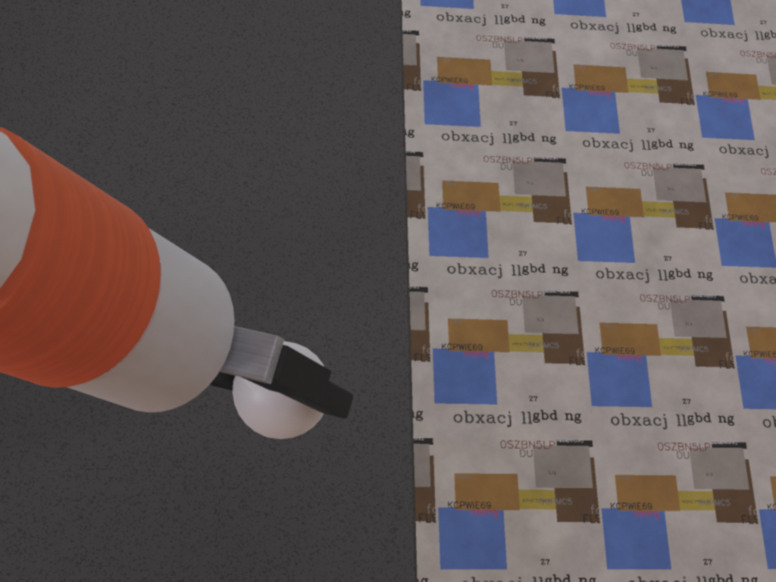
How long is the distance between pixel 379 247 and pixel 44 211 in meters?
0.428

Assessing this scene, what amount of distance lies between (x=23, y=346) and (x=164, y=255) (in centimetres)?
6.0

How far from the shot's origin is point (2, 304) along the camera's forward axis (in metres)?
0.262

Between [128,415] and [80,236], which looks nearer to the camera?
[80,236]

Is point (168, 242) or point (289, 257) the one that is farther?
point (289, 257)

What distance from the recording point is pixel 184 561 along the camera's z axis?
0.595 meters

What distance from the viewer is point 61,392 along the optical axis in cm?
62.4

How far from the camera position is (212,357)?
0.352 meters

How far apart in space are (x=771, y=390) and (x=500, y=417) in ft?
1.272

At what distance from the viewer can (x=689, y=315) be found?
1.477 m

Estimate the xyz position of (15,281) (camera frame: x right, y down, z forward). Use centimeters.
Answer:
(-9.3, -0.2, 26.1)

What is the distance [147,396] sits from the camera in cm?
34.4

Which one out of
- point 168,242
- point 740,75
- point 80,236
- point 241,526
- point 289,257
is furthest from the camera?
point 740,75

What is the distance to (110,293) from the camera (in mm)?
292

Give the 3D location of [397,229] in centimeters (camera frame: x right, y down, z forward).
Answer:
(0.6, -4.1, 69.2)

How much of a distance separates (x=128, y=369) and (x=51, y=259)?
62mm

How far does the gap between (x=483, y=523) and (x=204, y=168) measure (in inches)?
30.62

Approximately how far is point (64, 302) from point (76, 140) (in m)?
0.441

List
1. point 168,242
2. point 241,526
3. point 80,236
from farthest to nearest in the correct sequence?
1. point 241,526
2. point 168,242
3. point 80,236

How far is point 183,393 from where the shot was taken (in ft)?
1.158

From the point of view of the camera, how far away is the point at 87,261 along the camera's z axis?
28.1cm

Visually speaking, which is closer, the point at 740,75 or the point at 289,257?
the point at 289,257

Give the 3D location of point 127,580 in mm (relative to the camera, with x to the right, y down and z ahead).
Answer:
(-146, 162, 588)
